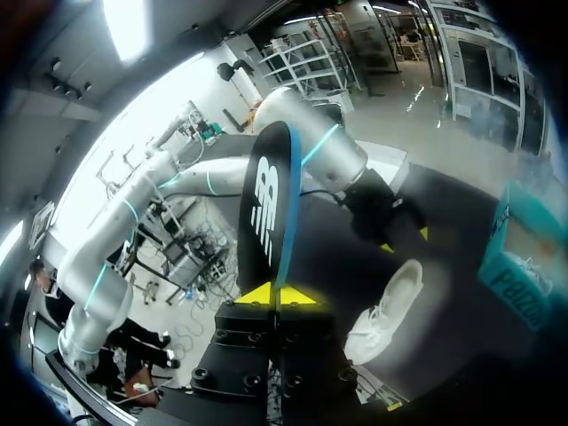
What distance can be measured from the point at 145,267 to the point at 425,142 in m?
3.46

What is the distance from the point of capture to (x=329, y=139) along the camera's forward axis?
25.4 cm

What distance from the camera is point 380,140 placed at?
2.00 m

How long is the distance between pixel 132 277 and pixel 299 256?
102.36 inches

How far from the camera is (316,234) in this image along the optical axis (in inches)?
25.84

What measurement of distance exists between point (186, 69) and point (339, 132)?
4.87m

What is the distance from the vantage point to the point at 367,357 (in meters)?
0.30

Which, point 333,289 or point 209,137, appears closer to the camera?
point 333,289

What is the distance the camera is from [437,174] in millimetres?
523

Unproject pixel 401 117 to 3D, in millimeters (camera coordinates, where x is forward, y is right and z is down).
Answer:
(2063, 1834, -1449)

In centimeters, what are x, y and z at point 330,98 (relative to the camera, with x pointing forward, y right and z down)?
(269.5, 90.0, -199.7)

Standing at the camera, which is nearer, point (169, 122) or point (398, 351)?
point (398, 351)

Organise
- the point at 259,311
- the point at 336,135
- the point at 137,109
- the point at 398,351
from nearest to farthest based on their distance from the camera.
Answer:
the point at 259,311 → the point at 336,135 → the point at 398,351 → the point at 137,109

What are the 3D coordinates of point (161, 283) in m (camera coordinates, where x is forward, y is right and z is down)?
(2.231, -1.697, 1.000)

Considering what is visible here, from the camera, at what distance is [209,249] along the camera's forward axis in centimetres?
200.8

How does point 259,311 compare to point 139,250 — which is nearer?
point 259,311

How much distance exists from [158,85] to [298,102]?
4659 millimetres

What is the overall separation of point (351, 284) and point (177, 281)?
1938 mm

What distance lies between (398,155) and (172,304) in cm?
256.3

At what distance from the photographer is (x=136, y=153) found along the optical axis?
3.20m

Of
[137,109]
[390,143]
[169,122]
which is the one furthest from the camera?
[137,109]

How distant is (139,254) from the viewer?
3.26 metres

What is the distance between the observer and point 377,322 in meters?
0.30
